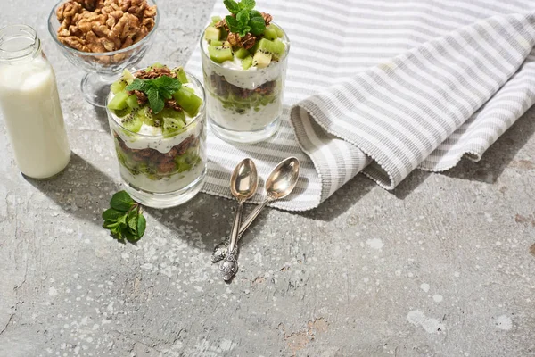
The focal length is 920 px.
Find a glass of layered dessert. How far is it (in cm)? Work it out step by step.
Location: (159, 135)
Opposite edges: (152, 67), (168, 206)
Span in the image = sqrt((168 - 152)^2 + (206 - 67)^2) = 140 px
Physical span ≈ 11.0 cm
Depth = focal length * physical span / span in the image = 920 * 11.0 / 140 = 72.3 cm
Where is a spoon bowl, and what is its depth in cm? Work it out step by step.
Location: (244, 180)
Opposite edges: (240, 200), (248, 159)
Span in the image = sqrt((248 - 240)^2 + (200 - 159)^2) = 42 px
Physical span ≈ 3.6 cm
Depth = focal length * physical span / span in the image = 920 * 3.6 / 42 = 78.9 cm
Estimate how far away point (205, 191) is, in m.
0.800
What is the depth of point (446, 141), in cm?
85.2
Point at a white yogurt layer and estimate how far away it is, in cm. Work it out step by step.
Location: (156, 132)
Opposite edges: (123, 140), (203, 120)
Span in the image = sqrt((203 - 123)^2 + (140 - 120)^2) = 82 px
Physical span ≈ 6.4 cm
Depth = focal length * physical span / span in the image = 920 * 6.4 / 82 = 71.8 cm
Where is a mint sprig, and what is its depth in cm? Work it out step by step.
Location: (156, 90)
Opposite edges: (126, 88), (177, 90)
Span in the image = sqrt((177 - 126)^2 + (90 - 88)^2) = 51 px
Physical span ≈ 4.0 cm
Depth = focal length * physical span / span in the image = 920 * 4.0 / 51 = 72.2 cm
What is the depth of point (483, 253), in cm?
77.4
